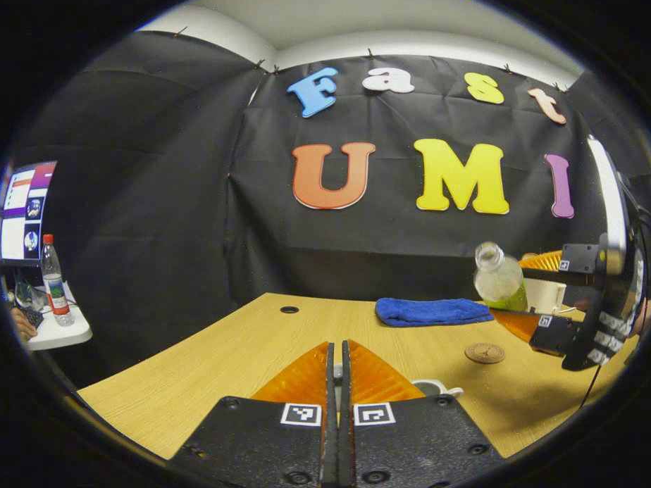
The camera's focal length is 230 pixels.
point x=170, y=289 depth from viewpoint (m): 0.614
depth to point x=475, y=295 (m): 0.592
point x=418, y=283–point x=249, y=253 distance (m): 0.613
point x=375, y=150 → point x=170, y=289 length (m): 0.889
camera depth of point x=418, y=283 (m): 0.644
